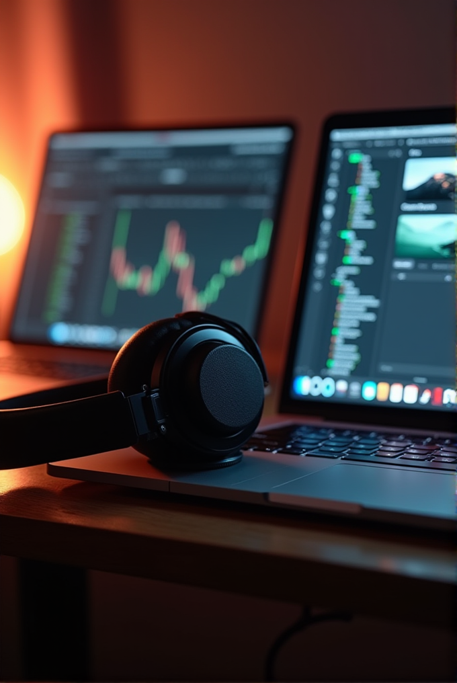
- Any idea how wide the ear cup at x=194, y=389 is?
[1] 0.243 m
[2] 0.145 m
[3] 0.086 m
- [3]
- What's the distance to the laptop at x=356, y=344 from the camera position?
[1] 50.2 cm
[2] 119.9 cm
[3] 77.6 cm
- [3]
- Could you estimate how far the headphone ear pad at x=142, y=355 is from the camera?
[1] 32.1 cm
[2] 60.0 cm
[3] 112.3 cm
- [2]
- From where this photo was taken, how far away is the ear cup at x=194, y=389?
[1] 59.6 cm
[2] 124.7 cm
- [1]
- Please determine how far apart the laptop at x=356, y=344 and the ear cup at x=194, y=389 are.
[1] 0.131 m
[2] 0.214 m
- [2]
